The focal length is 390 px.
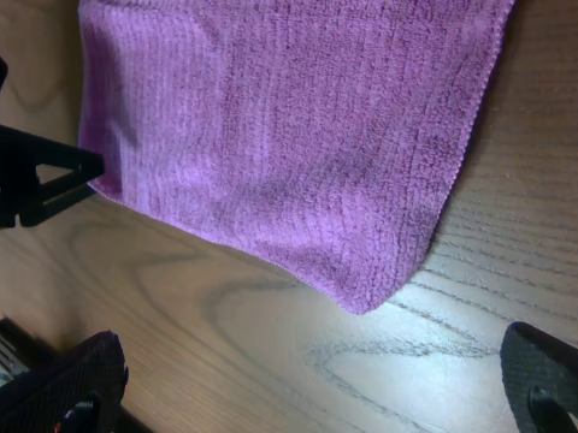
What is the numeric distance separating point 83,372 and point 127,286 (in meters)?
0.29

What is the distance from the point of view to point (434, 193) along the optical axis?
0.576 feet

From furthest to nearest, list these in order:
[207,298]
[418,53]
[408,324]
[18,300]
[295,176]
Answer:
[18,300] > [207,298] > [295,176] > [408,324] > [418,53]

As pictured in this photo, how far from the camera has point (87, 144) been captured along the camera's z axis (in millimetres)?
333

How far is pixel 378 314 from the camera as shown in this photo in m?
0.21

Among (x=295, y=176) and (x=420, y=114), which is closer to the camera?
(x=420, y=114)

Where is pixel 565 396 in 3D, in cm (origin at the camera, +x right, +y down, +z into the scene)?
(4.9, 3.2, 6.7)

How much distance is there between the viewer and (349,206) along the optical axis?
197mm

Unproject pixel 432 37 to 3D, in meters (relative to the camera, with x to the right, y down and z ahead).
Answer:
(0.062, -0.077, 0.164)

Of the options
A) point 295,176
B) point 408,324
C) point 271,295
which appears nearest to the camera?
point 408,324

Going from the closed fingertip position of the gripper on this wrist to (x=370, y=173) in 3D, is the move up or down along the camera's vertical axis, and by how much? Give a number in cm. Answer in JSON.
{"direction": "up", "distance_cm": 5.5}

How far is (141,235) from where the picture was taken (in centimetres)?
32.7

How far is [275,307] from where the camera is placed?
0.25 m

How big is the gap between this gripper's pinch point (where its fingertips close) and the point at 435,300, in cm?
11.2

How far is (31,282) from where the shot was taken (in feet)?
1.62

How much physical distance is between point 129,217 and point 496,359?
286 millimetres

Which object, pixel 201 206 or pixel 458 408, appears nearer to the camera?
pixel 458 408

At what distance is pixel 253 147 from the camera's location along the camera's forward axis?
231mm

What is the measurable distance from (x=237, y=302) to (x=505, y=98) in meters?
0.20

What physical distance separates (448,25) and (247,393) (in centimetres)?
26.0

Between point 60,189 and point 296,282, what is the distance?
0.18 metres

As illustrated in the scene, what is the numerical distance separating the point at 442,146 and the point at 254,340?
17.7cm

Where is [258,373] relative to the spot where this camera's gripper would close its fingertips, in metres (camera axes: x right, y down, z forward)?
(-0.024, 0.074, 0.176)

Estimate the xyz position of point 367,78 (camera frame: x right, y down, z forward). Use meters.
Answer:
(0.038, -0.066, 0.185)

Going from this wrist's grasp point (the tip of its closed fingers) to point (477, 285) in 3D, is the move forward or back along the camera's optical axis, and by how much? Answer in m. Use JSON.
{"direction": "forward", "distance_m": 0.077}

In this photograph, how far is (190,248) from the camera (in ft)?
0.95
